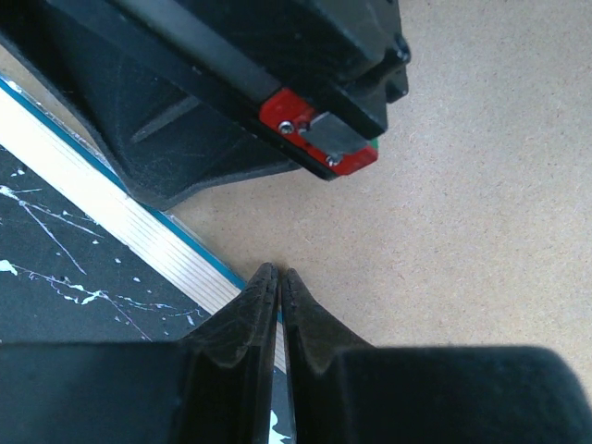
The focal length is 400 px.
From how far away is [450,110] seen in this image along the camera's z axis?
15.0 cm

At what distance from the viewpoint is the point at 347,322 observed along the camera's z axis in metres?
0.152

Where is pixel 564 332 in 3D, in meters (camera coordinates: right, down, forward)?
(0.108, 0.045, 0.162)

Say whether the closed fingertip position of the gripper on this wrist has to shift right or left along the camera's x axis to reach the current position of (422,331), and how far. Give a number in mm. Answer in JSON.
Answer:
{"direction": "right", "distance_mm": 56}

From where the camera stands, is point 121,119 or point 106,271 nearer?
point 121,119

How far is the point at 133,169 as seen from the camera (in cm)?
11.3

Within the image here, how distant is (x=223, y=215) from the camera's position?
15.2cm

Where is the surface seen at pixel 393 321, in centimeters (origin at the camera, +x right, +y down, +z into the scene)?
(3.7, 3.8, 15.4)

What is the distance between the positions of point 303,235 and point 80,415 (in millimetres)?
120

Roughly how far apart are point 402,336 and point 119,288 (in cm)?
11.5

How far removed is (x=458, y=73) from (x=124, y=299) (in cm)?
15.6

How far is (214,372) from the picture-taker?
0.134 feet

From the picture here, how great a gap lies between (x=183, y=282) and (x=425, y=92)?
117 millimetres

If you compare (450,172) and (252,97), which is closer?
(252,97)

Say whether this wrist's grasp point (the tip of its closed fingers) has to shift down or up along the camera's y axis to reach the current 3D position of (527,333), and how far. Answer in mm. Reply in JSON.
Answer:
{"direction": "down", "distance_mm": 25}

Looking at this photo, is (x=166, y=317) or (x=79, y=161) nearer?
(x=79, y=161)

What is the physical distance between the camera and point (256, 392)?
7.4cm

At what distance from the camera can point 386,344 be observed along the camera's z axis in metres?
0.156

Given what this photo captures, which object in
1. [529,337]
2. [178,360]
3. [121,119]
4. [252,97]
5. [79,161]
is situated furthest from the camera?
[529,337]

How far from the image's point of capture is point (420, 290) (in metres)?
0.152

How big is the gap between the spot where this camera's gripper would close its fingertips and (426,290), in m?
0.057

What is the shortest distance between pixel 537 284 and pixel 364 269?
0.069m

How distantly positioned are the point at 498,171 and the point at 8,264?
0.644 ft

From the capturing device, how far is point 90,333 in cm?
16.3

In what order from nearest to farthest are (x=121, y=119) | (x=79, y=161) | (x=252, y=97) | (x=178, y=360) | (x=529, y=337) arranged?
1. (x=178, y=360)
2. (x=252, y=97)
3. (x=121, y=119)
4. (x=79, y=161)
5. (x=529, y=337)

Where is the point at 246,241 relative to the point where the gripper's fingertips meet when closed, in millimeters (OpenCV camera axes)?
(-12, -12, 3)

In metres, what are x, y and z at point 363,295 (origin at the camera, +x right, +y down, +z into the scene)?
(0.025, 0.027, 0.150)
